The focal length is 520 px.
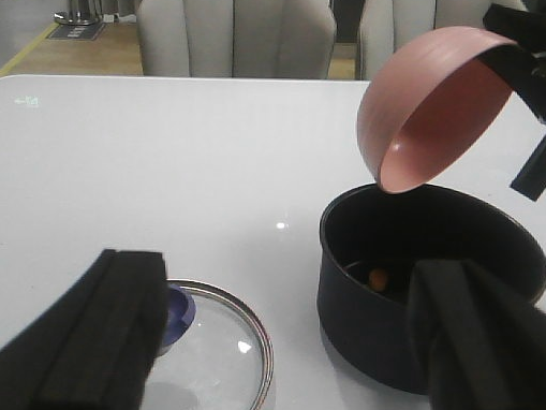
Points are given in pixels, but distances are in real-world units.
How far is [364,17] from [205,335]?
1.041 m

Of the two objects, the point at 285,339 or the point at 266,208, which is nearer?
the point at 285,339

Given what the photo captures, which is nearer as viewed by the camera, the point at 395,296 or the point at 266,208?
the point at 395,296

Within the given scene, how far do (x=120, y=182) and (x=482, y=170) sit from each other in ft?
1.497

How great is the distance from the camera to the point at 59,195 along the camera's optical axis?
23.14 inches

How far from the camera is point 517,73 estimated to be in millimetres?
322

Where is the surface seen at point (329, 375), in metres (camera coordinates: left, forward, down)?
(-0.043, 0.403, 0.126)

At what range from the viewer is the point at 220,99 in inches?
32.76

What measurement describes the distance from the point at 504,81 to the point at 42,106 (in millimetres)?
652

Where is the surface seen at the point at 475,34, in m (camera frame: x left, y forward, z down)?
(-0.130, 0.329, -0.109)

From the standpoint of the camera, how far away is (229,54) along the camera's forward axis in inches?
53.79

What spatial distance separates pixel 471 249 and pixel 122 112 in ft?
1.741

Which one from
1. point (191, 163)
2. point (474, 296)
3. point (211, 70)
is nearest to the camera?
point (474, 296)

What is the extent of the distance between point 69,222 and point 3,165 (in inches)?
6.06

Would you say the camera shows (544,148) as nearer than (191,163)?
Yes

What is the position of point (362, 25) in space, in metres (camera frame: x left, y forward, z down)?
(-0.217, 1.252, -0.438)

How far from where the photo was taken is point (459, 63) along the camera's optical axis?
306 millimetres

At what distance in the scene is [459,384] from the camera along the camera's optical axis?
87 mm

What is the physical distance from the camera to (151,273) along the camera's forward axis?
3.89 inches

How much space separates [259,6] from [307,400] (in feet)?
3.709

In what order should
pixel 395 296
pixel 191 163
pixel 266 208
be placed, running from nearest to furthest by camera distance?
pixel 395 296, pixel 266 208, pixel 191 163

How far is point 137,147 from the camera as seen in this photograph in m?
0.689

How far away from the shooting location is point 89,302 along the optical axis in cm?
8.8
